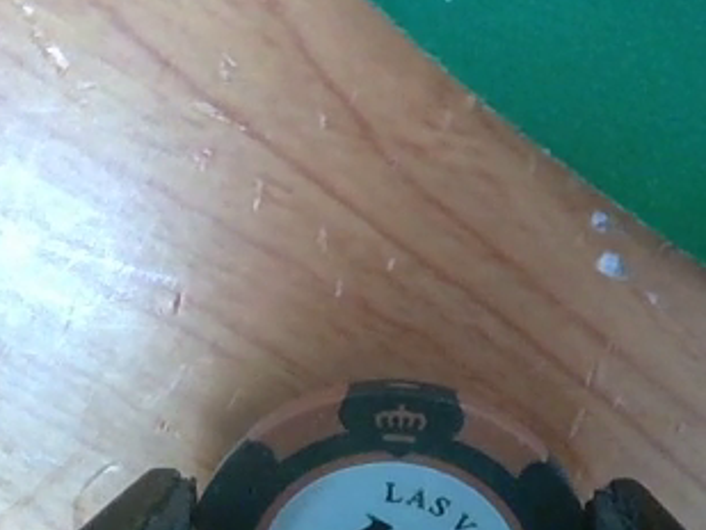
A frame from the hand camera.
[request] how far away is pixel (606, 359) from the camera in this shot
Answer in metres.
[reply] about 0.098 m
[request] Looking at this photo, what's the depth of pixel (186, 42)? Answer in metres.
[reply] about 0.092 m
[request] What's the camera's distance to pixel (469, 234)? Answer in metres.
[reply] about 0.095 m
[request] Can you tell how far pixel (323, 350) is from the camera? Answer in metres.
[reply] about 0.100 m
[request] Estimate depth: pixel (327, 46). Answer in metres.
[reply] about 0.091 m
